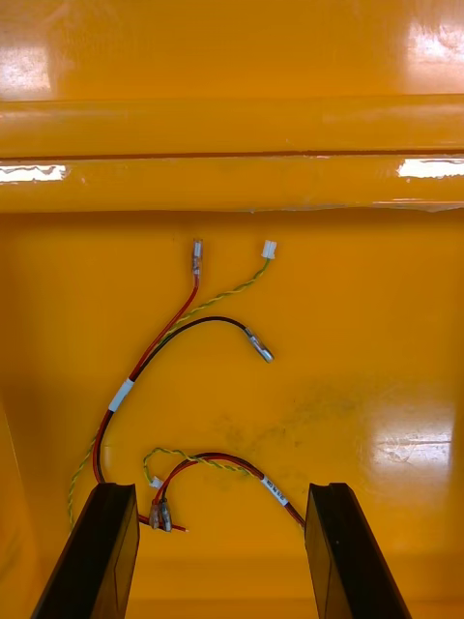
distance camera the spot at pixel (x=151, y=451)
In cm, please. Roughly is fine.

22 cm

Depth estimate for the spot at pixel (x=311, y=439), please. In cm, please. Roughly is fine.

22 cm

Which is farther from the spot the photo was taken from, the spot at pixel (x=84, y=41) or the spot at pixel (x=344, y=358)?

The spot at pixel (x=344, y=358)

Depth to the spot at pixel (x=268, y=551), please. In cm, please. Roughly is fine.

25 cm

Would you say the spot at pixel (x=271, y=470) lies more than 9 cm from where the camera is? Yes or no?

Yes

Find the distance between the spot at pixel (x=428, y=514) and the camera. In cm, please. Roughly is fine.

24 cm

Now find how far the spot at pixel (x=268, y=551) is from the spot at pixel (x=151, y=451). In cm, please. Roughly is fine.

11 cm

